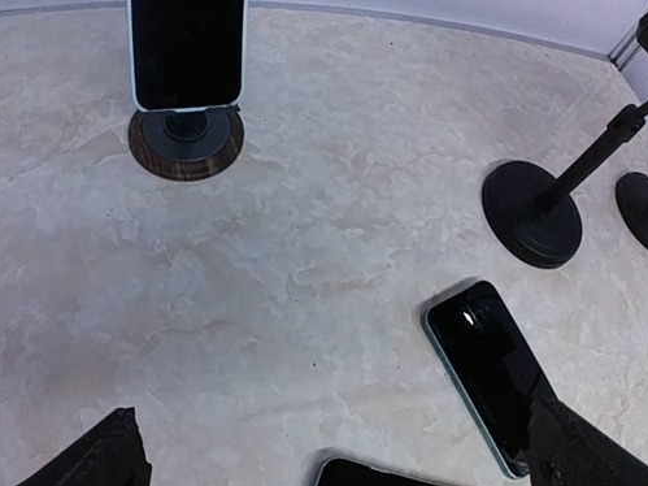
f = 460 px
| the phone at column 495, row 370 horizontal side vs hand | right |
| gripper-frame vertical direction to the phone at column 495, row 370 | down |
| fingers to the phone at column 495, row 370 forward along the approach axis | 160 millimetres |
